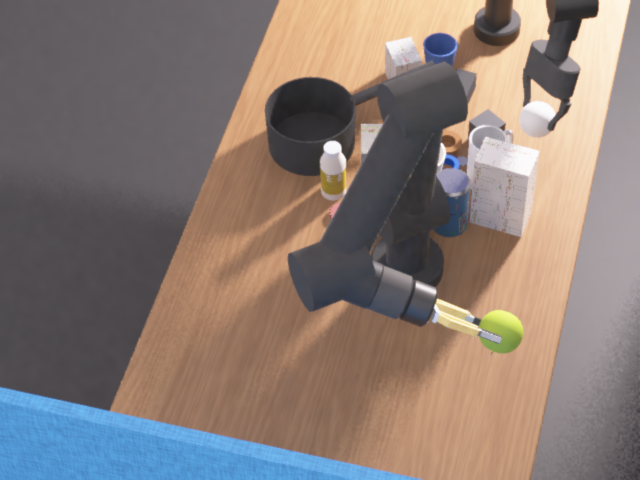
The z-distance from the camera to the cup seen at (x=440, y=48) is 3.05 m.
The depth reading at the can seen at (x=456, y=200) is 2.73 m.
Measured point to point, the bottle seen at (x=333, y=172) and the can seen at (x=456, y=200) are 0.24 m apart.
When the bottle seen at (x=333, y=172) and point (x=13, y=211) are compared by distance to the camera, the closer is the bottle seen at (x=333, y=172).
